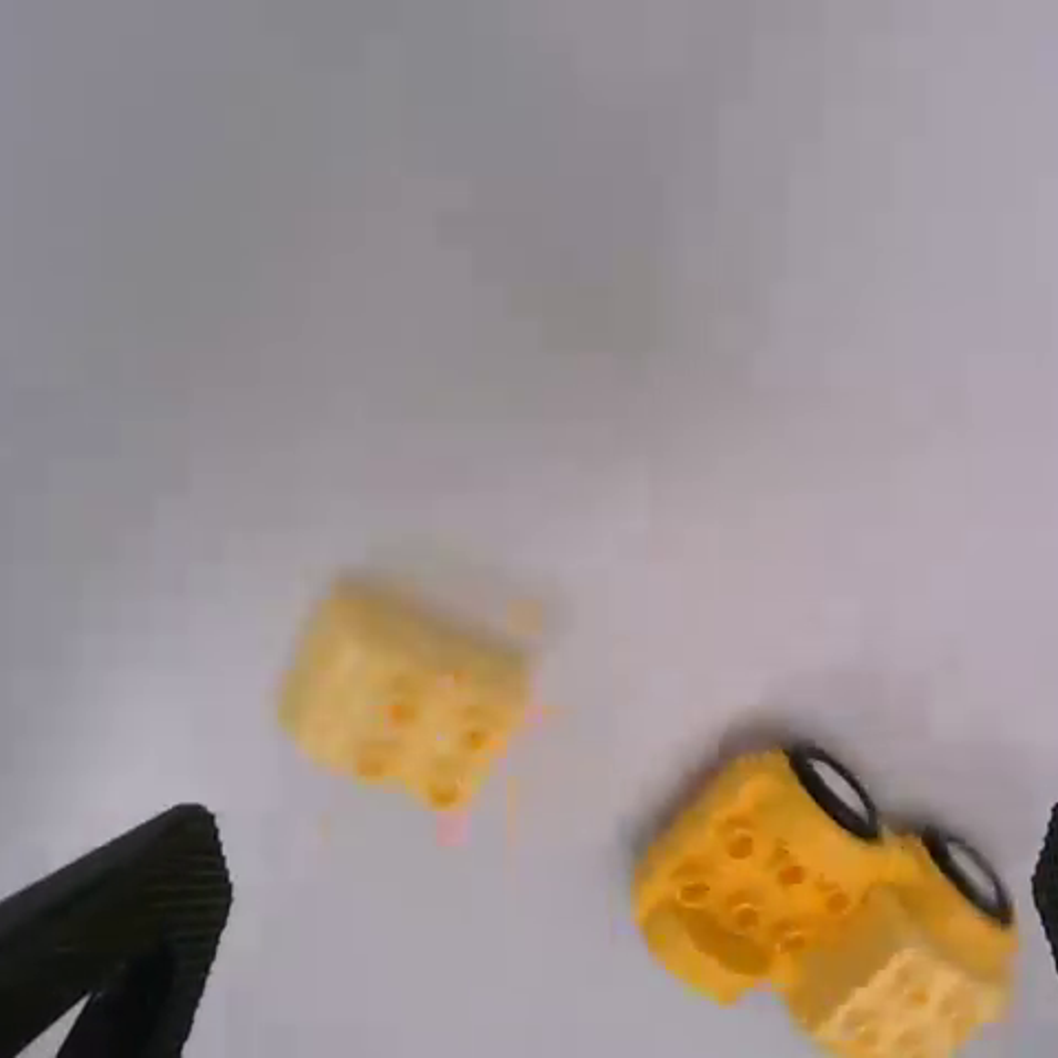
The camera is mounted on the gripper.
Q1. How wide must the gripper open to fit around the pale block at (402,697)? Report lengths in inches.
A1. Roughly 1.9 in.

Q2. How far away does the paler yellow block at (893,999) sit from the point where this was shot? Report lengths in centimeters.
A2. Depth: 18.7 cm.

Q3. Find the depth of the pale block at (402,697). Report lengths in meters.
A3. Somewhere near 0.164 m.

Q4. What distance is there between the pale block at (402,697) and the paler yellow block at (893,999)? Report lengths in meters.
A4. Straight line: 0.126 m.

